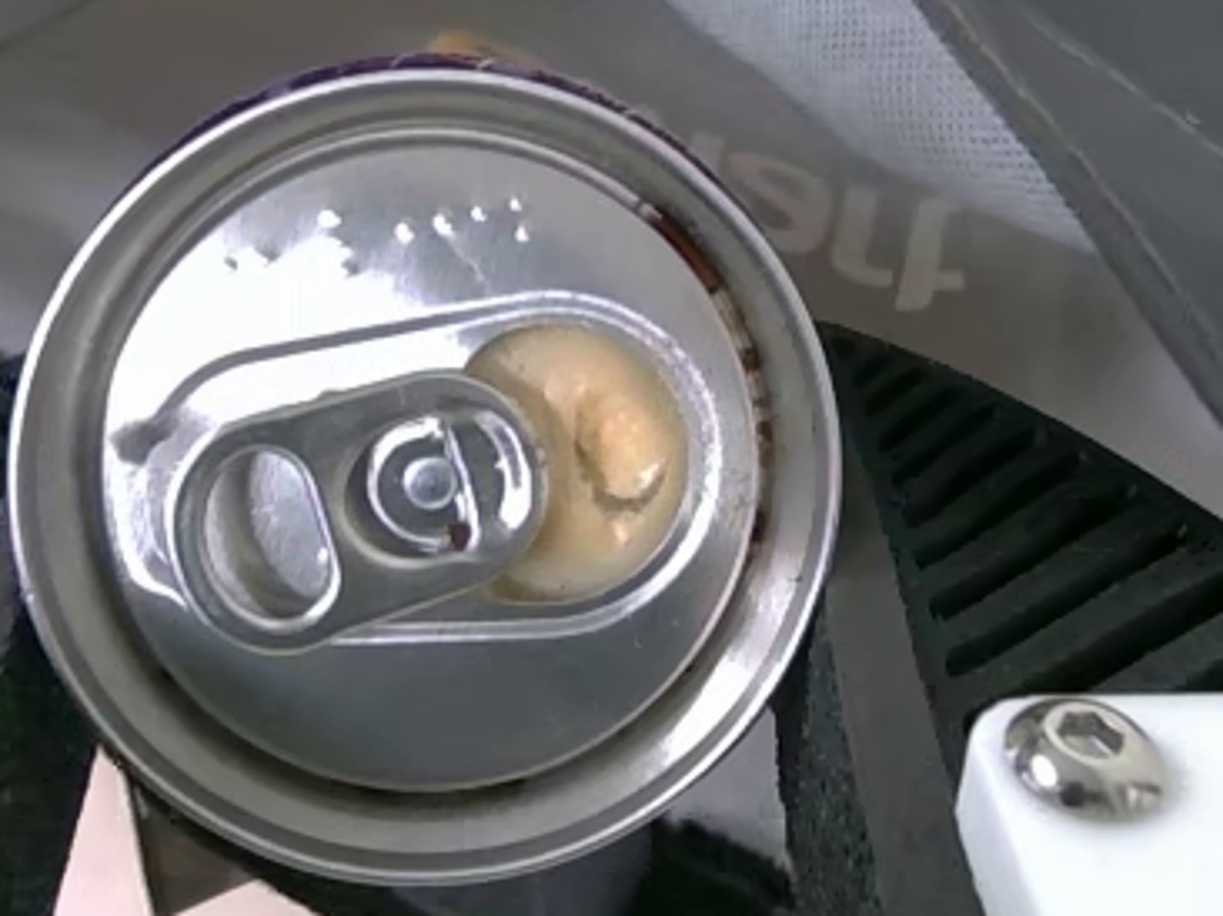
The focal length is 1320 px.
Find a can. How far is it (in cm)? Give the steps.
Pixel: (429, 436)
Opposite edges: (130, 770), (716, 184)
Apparent size = √((716 − 130)² + (770 − 184)²) = 829 px
True size ≈ 5.5 cm
Distance = focal length × true size / apparent size = 1320 × 5.5 / 829 = 8.8 cm
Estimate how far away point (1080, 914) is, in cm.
5.8
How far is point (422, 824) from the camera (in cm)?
8.8
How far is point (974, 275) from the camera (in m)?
0.332
